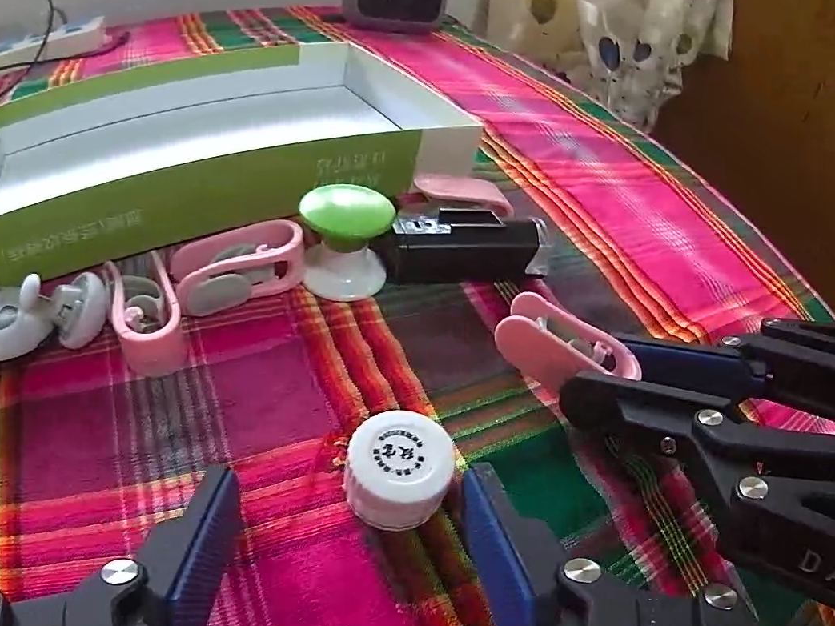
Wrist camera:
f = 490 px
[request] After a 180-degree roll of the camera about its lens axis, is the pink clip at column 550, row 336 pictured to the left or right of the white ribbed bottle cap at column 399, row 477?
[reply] left
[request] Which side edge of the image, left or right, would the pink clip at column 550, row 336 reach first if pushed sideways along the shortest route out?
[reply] right
